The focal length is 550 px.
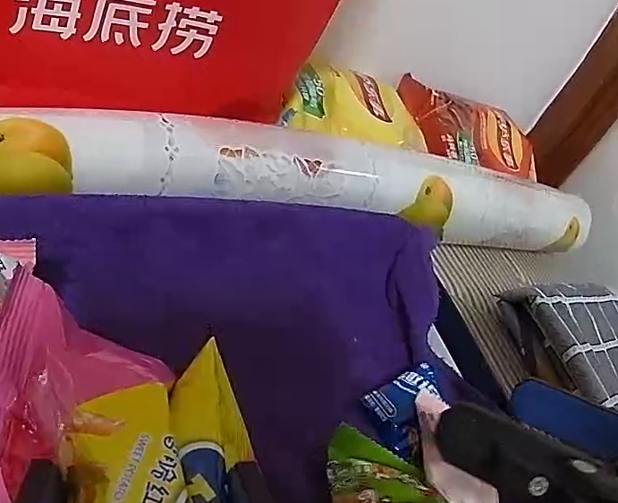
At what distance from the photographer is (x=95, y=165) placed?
8.09 inches

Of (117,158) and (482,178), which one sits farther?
(482,178)

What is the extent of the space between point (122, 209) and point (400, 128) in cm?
26.4

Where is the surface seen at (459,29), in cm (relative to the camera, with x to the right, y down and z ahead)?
(15.5, -21.0, 48.7)

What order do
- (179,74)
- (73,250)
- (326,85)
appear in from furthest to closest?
(326,85), (179,74), (73,250)

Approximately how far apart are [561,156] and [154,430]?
68.5 cm

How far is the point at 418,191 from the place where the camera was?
1.092 feet

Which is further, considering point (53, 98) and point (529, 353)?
point (529, 353)

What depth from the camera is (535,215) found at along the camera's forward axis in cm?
44.9

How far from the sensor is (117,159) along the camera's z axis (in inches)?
8.31

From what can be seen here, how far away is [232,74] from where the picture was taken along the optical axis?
0.274 metres

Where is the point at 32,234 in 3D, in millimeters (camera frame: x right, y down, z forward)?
(-106, -9, 195)

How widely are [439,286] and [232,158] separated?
5.44 inches

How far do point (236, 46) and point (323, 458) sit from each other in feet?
0.644

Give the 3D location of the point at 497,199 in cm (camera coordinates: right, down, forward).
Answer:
(14.5, -4.2, 40.1)

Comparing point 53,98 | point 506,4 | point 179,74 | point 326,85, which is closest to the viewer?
point 53,98

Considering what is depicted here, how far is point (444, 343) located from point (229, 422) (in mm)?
207

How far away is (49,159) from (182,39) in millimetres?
94

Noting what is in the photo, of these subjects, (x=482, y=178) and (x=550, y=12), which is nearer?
(x=482, y=178)

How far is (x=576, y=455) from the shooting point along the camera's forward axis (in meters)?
0.131

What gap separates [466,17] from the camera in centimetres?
47.8

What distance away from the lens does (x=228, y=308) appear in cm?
24.9

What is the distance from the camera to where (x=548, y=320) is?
35.9cm
